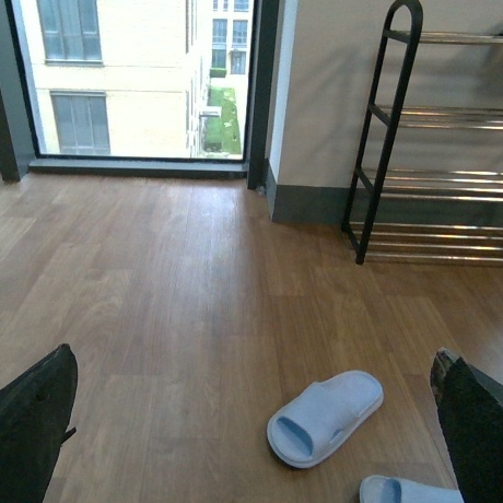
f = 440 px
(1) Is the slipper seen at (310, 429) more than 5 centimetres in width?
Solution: yes
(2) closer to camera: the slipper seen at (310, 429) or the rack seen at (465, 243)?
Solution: It looks like the slipper is nearer.
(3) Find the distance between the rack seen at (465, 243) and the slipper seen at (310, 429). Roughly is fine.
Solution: Straight line: 0.83 metres.
